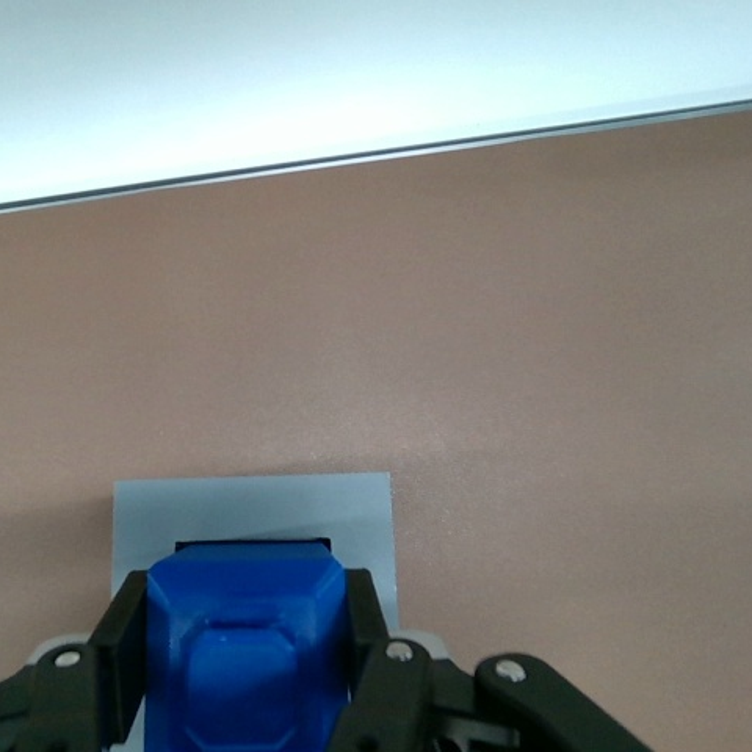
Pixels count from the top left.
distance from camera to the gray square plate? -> About 7.8 inches.
